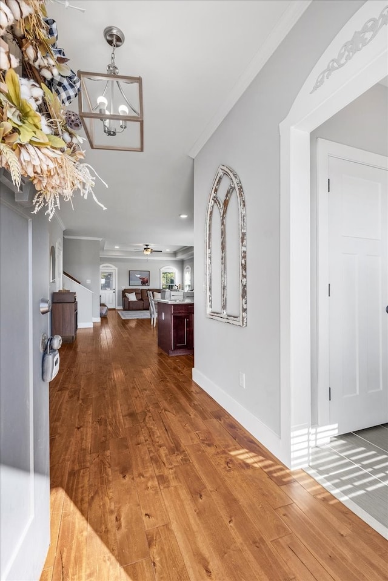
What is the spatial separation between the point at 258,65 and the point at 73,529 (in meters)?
2.89

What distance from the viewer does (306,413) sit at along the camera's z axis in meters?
1.71

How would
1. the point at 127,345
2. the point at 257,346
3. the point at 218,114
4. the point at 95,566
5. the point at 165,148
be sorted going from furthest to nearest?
the point at 127,345 → the point at 165,148 → the point at 218,114 → the point at 257,346 → the point at 95,566

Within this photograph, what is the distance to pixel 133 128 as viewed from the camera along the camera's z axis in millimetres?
2762

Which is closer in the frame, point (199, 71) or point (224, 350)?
point (199, 71)

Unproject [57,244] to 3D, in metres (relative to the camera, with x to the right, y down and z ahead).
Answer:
(-3.17, -1.08, 6.52)

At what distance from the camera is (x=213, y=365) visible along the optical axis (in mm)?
2777

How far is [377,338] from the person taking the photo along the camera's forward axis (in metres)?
2.16

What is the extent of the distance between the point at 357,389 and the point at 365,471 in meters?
0.57

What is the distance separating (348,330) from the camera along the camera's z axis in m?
2.02

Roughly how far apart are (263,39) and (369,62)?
93 centimetres

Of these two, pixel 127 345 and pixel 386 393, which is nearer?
pixel 386 393

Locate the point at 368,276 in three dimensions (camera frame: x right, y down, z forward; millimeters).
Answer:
(1321, -108, 2111)

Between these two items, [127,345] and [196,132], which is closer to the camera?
[196,132]

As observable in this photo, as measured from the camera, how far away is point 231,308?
242cm

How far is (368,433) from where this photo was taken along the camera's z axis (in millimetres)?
2059

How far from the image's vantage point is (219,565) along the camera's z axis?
1096 mm

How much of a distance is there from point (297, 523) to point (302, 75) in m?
2.30

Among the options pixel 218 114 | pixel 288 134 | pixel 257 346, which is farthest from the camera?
pixel 218 114

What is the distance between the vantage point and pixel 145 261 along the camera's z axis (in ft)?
45.2

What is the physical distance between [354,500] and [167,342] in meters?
3.46

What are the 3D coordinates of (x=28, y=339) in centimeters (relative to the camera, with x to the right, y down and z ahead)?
(-56, 17, 95)

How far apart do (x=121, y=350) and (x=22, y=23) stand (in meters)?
4.62
